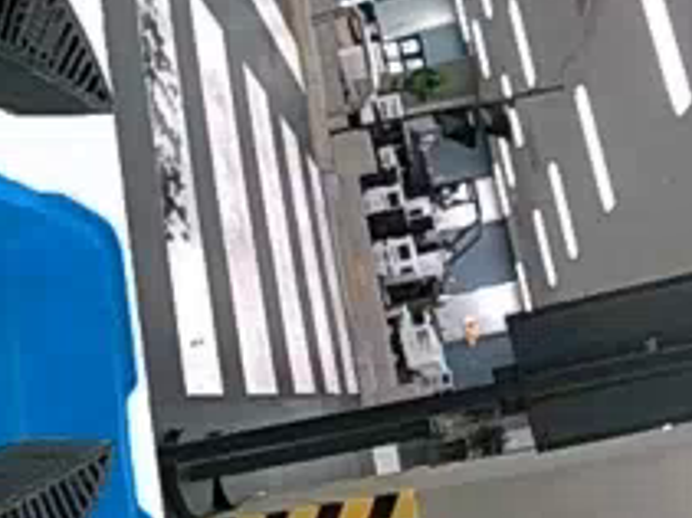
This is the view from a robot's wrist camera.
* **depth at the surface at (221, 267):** 336 cm.
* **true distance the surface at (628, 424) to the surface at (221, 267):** 213 cm.
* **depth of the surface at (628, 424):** 168 cm.
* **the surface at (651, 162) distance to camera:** 523 cm.
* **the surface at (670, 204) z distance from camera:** 500 cm.
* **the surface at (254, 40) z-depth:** 528 cm.
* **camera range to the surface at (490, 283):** 952 cm.
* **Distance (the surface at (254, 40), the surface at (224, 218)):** 218 cm.
